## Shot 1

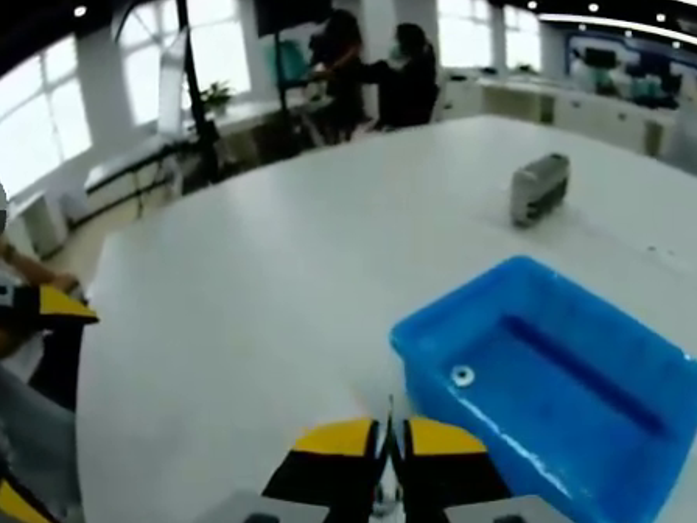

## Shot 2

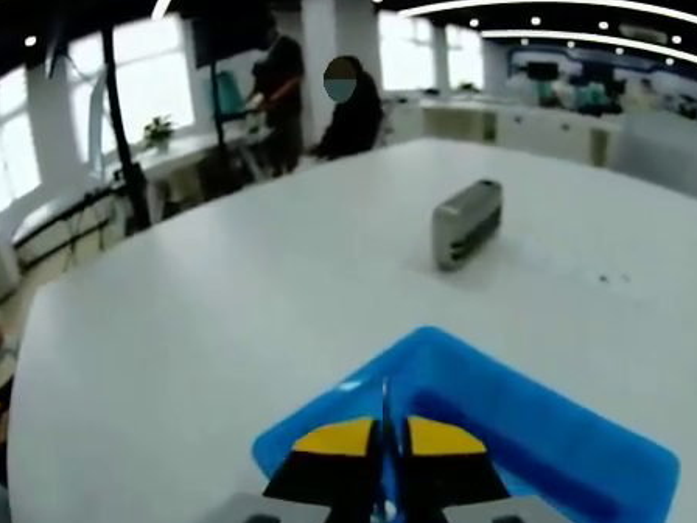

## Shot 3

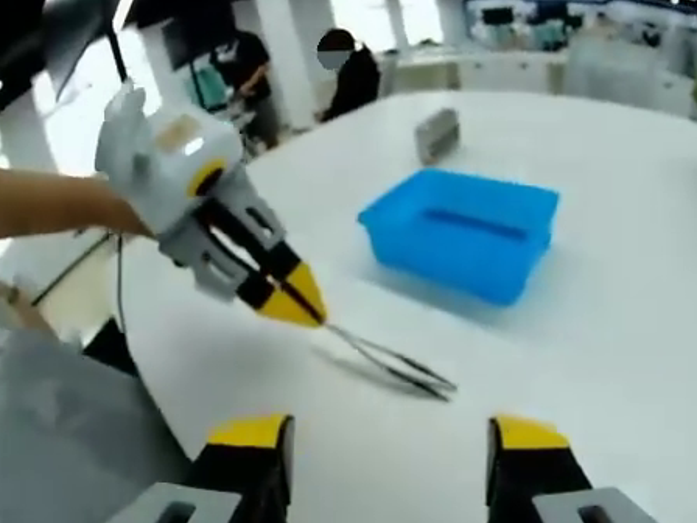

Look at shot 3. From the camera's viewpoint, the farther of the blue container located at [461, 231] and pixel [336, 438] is the blue container located at [461, 231].
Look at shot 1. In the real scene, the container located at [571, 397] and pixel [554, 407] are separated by 0.015 m, point to point.
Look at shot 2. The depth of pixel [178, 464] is 0.166 m.
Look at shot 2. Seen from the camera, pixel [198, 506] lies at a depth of 0.140 m.
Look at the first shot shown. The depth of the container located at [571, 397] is 0.162 m.
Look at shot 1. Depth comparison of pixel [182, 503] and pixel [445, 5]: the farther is pixel [445, 5].
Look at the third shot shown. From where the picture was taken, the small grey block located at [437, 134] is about 0.489 m away.
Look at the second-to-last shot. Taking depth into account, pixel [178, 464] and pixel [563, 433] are 0.231 m apart.
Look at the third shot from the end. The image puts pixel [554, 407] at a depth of 0.161 m.
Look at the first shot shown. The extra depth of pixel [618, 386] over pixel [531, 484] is 0.045 m.
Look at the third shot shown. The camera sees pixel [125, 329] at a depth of 0.376 m.
